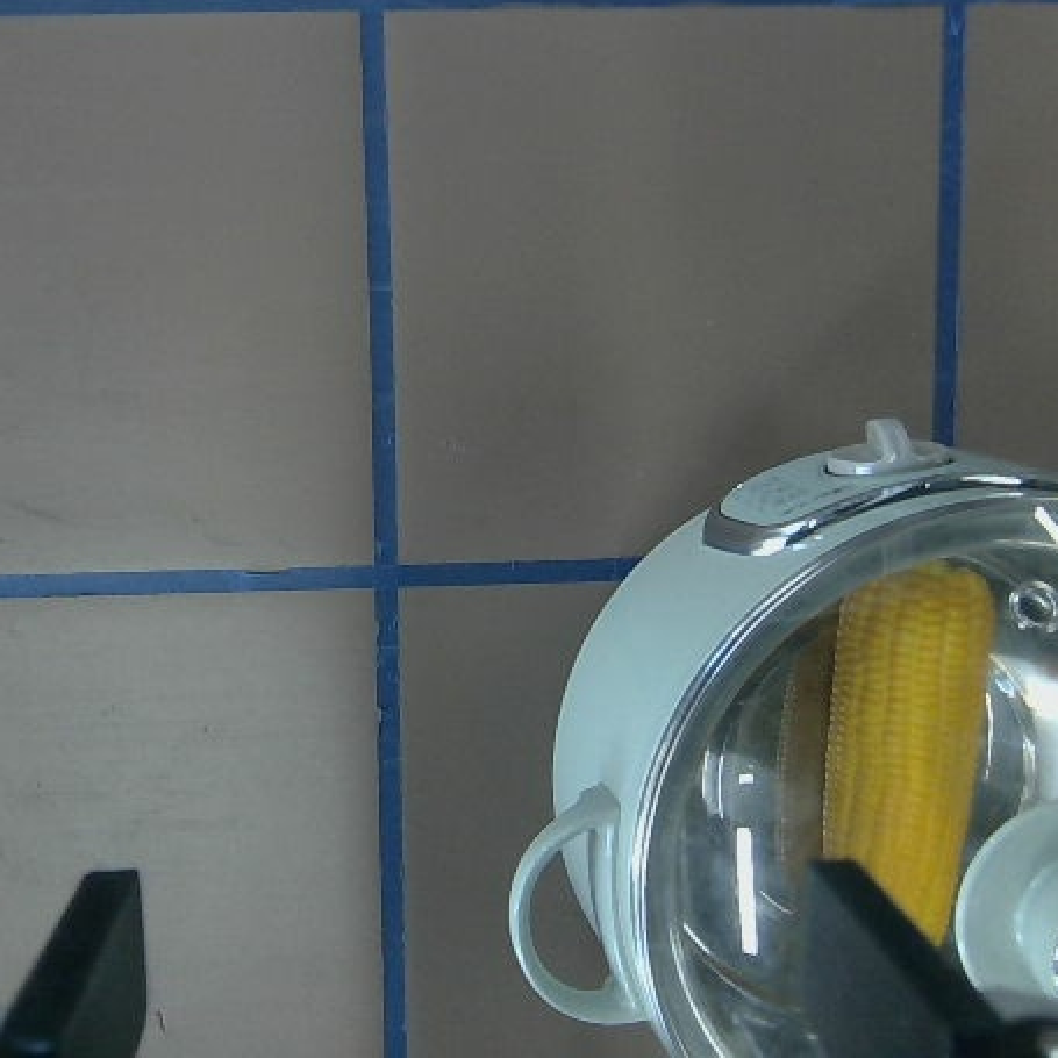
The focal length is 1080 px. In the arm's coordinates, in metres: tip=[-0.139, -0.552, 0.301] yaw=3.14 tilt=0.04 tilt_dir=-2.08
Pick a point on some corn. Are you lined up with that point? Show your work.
Corn: pixel (908, 719)
Spot straight below the gripper: (394, 590)
Offset right in the picture: about 0.176 m
Offset up in the picture: about -0.035 m
Picture right, in the arm's axes = (cos(yaw), sin(yaw)) = (cos(3.14), sin(3.14)) = (-1.000, 0.002)
Picture up, in the arm's axes = (-sin(yaw), cos(yaw)) = (-0.002, -1.000)
Move = offset right * picture right + offset up * picture up = 0.176 * (-1.000, 0.002) + (-0.035) * (-0.002, -1.000) = (-0.176, 0.035) m
Goal = tip + move = (-0.139, -0.552) + (-0.176, 0.035) = (-0.315, -0.517) m
Distance to move = sqrt((-0.176)^2 + 0.035^2) = 0.179 m
Lined up (within 0.02 m)? 0.179 >= 0.02, so no
